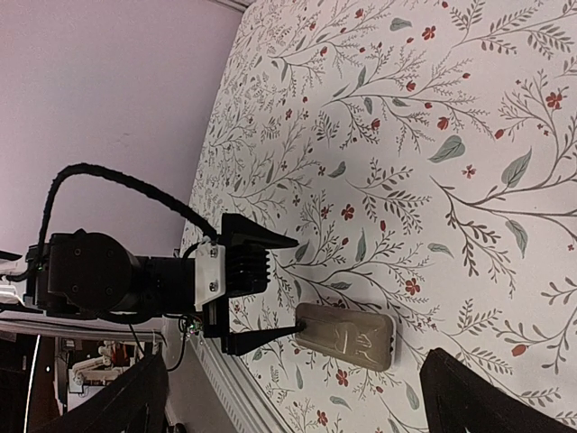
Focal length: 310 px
- Is it the point at (133,338) or the point at (235,162) that's closer to the camera? Reply in plain English.
- The point at (235,162).
- The point at (46,53) closer than 100 cm to the lens? Yes or no?
- yes
- What distance separates the point at (327,312) from the camera? Reply in plain English.
- Maybe 28.2 cm.
- What is the depth value of the point at (144,136)? Reply in plain English.
- Roughly 72.2 cm from the viewpoint.
